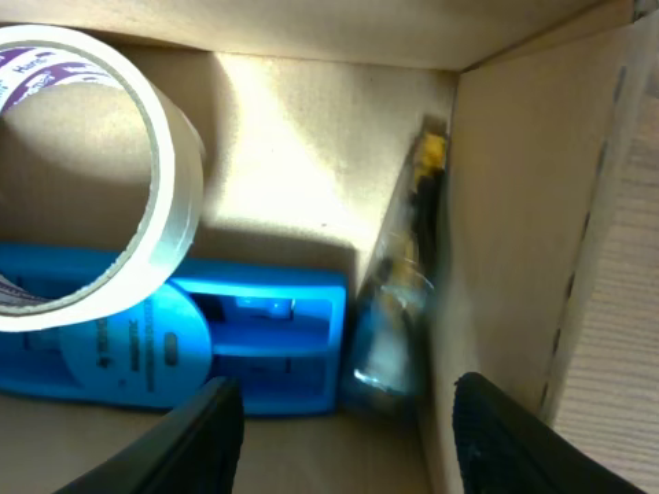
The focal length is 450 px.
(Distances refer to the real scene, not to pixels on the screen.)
<question>Give me the direct distance from point (474, 463) to point (632, 343). Roughly is fine.</question>
<answer>roughly 0.14m</answer>
<question>Say the depth of point (350, 65). Roughly is fine.</question>
<answer>roughly 0.15m</answer>
<question>Give the depth of point (310, 181) relative to the camera. Roughly is fine.</question>
<answer>roughly 0.17m</answer>
<question>Depth estimate for point (243, 286), please. Roughly is fine.</question>
<answer>roughly 0.15m</answer>
<question>point (630, 269) further than 0.08m from cam</question>
<answer>yes</answer>
<question>Point (243, 286) from point (310, 181), distance? Roughly is fine.</question>
<answer>roughly 0.05m</answer>
<question>Give me the range from the camera to point (632, 343). Roughly is fine.</question>
<answer>roughly 0.18m</answer>
